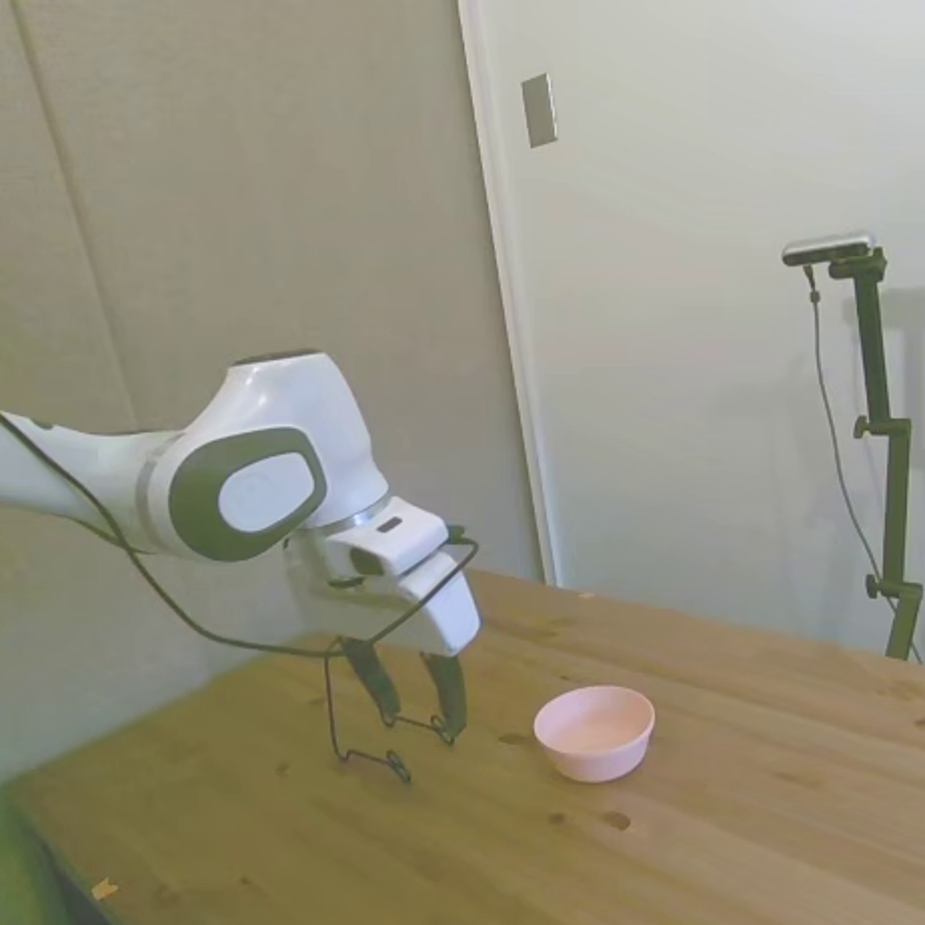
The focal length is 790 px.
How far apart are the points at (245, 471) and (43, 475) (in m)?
0.146
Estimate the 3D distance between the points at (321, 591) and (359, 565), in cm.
11.1
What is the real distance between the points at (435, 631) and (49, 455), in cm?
29.7
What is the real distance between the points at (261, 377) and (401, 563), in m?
0.169
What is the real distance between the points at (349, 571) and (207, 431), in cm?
15.0
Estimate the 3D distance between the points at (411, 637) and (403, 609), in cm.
2.7
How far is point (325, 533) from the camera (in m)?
0.610
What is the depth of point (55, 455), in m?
0.549
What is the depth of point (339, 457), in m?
0.600
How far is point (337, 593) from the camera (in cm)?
68.2
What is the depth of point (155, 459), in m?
0.540
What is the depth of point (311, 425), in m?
0.584
